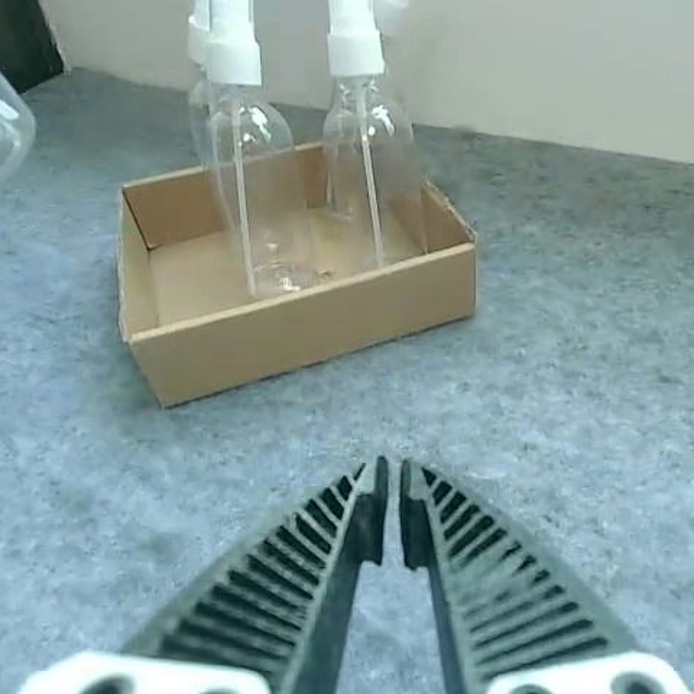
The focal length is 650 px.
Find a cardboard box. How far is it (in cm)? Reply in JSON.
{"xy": [195, 336], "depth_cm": 26.4}
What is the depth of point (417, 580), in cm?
21.6
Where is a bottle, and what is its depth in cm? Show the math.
Location: (369, 148)
Opposite edges: (324, 137), (410, 129)
Size in pixels = √((410 - 324)² + (137 - 129)²) = 86 px
Actual size ≈ 3.9 cm
Distance = focal length × actual size / size in pixels = 650 × 3.9 / 86 = 29.5 cm
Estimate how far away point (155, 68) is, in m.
0.598
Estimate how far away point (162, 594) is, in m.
0.218
